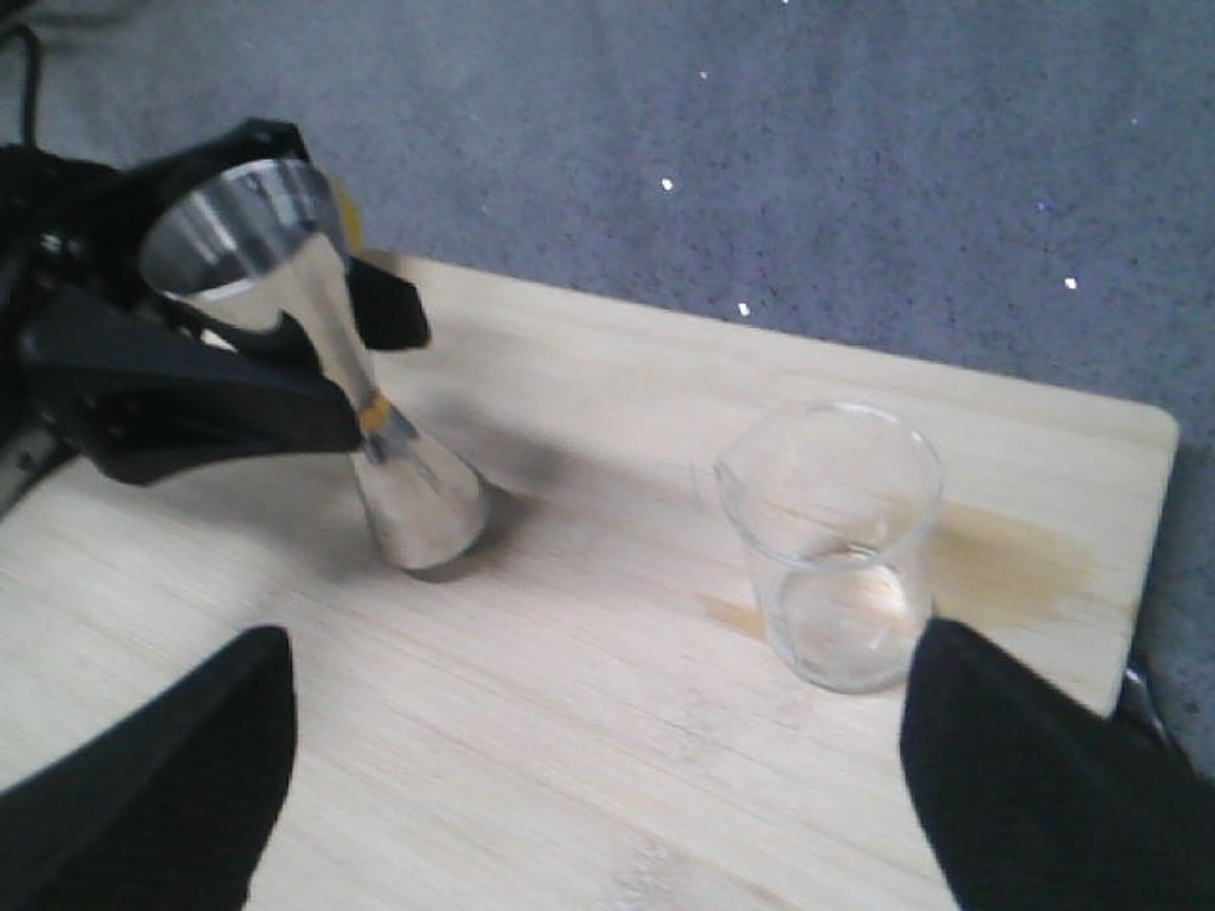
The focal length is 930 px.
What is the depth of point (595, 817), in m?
0.235
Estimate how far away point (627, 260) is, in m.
0.419
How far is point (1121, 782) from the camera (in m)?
0.079
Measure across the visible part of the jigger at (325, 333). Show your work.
True span ≈ 12.4 cm
Edges: (198, 187), (486, 517)
Apparent span = √((486 - 198)² + (517 - 187)²) = 438 px
